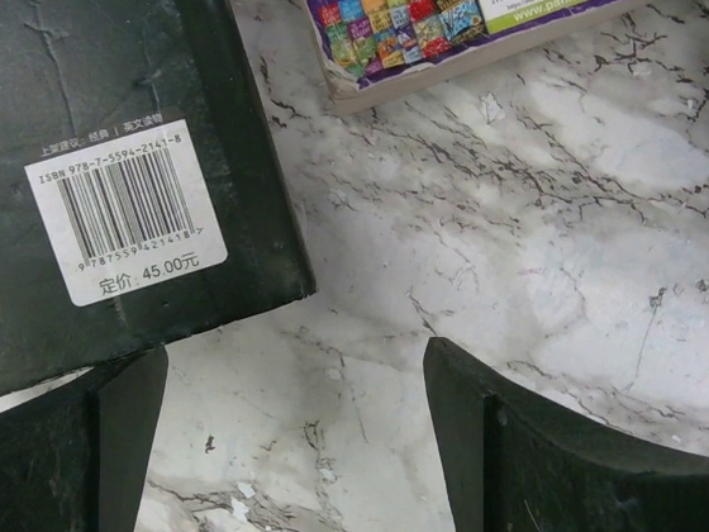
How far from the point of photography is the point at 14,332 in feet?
0.37

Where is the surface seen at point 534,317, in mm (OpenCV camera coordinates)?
(72, 21, 226)

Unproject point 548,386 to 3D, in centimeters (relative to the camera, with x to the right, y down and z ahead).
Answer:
(7.9, 5.0, 22.9)

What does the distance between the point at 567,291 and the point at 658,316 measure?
0.120 feet

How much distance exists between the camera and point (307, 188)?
0.23 m

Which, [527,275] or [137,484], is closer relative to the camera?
[137,484]

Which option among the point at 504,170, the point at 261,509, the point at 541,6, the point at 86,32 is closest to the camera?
the point at 86,32

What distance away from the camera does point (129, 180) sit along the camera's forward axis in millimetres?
113

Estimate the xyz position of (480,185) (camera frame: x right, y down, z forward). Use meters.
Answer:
(0.049, -0.032, 0.221)

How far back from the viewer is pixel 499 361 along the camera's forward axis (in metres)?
0.23

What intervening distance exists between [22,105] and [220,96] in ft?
0.13

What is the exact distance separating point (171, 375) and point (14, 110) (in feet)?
0.49

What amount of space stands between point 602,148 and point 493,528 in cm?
16.8

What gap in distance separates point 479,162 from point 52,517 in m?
0.19

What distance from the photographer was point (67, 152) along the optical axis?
0.11 meters

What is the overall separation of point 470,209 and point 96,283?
150mm

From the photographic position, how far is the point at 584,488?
0.06m

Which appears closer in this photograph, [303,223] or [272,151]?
[272,151]

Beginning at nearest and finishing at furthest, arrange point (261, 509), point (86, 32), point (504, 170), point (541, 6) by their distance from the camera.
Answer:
point (86, 32) < point (541, 6) < point (504, 170) < point (261, 509)

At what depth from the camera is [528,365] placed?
0.748 feet

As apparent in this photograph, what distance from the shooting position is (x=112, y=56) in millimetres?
111

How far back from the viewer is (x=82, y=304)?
0.11m

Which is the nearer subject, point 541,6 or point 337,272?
point 541,6
